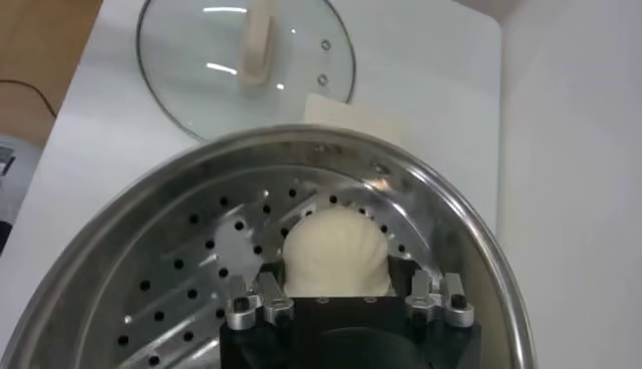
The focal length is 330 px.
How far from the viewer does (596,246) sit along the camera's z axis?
1.253ft

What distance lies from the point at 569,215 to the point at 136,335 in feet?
1.594

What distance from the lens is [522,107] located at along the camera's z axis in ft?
1.719

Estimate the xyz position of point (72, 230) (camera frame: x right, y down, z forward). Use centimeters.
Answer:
(-27.0, 4.2, 35.2)

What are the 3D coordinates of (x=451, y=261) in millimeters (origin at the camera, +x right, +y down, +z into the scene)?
(107, 59, 276)

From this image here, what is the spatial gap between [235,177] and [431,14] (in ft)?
1.560

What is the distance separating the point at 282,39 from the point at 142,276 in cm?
36.6

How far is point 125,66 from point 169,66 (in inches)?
1.94

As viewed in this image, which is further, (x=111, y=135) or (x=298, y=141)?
(x=111, y=135)

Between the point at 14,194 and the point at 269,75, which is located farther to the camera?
the point at 14,194

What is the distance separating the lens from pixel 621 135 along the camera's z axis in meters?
0.381

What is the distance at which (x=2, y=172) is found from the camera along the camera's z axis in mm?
713

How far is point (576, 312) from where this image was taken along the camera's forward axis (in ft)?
1.264

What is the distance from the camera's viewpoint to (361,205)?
0.284 meters

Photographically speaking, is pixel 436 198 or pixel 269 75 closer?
pixel 436 198

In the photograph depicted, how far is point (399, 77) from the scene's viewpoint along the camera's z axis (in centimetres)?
50.4

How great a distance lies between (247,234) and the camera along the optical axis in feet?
0.836
